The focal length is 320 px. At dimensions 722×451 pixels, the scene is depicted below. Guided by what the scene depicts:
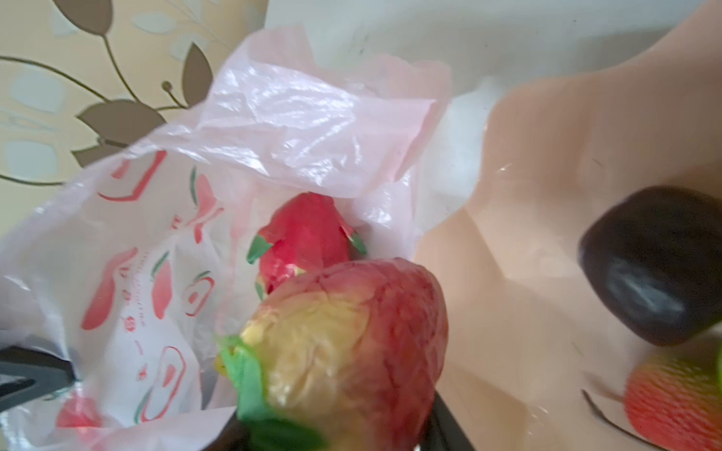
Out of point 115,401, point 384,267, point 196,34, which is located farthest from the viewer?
point 196,34

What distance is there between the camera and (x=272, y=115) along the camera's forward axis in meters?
0.176

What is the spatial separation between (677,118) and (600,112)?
28mm

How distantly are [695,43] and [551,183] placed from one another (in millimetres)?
74

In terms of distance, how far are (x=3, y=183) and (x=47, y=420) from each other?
19.45 inches

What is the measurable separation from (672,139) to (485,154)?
0.255 feet

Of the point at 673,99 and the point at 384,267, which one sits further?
the point at 673,99

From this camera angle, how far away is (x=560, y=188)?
188 mm

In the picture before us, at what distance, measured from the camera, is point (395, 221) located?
0.306 metres

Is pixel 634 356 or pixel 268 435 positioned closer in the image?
pixel 268 435

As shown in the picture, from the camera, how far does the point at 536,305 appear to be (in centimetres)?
20.4

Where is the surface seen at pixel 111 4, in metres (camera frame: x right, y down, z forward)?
(-0.406, -0.337, 0.495)

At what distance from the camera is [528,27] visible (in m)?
0.237

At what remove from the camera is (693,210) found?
13.5 centimetres

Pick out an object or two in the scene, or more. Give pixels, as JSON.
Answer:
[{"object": "red-yellow fruit", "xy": [349, 367]}]

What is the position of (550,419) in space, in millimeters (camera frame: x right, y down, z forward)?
(110, 106, 198)

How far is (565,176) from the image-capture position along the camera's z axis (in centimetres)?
18.6

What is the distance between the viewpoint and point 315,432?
79mm
